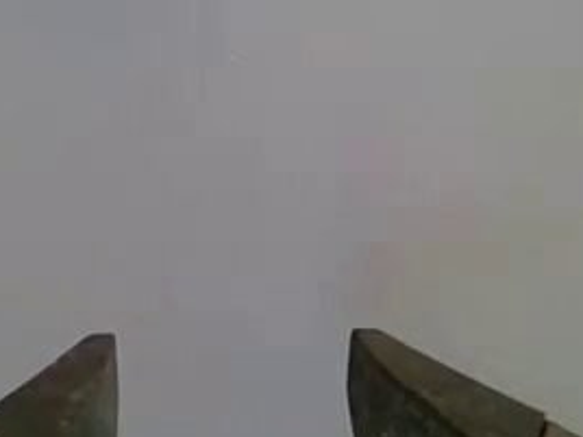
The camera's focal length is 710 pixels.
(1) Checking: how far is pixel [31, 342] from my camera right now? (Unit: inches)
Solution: Approx. 10 inches.
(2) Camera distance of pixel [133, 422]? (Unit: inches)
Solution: Approx. 9 inches.
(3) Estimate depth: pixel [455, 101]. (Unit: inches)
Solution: Approx. 10 inches.
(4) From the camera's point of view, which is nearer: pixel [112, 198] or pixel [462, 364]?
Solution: Pixel [462, 364].
